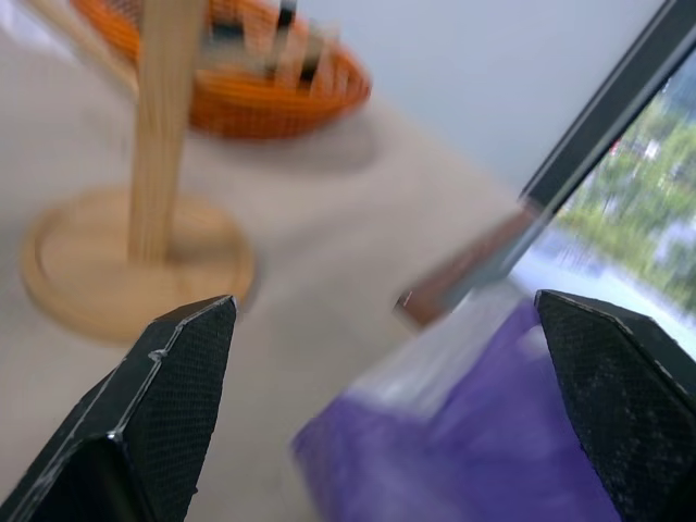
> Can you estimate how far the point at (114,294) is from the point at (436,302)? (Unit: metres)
0.192 meters
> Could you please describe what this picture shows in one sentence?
A gripper's two dark, textured fingers reach over a pale surface holding a wooden stand with a round base, an orange woven basket and a purple and whitish item.
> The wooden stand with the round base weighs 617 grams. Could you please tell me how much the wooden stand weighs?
617 grams
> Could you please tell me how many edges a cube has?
12 edges
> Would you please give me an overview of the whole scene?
The view is tilted and rather blurry, looking past two black gripper fingers at a pale surface beside a light wall and a dark-framed window. On the surface are a light wooden post on a round base, an orange woven basket with several items in it, and a purple and whitish item. Greenery can be seen outside the window.
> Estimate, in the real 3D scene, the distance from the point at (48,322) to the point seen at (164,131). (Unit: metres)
0.099 meters
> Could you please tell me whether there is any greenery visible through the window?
Yes, there is.
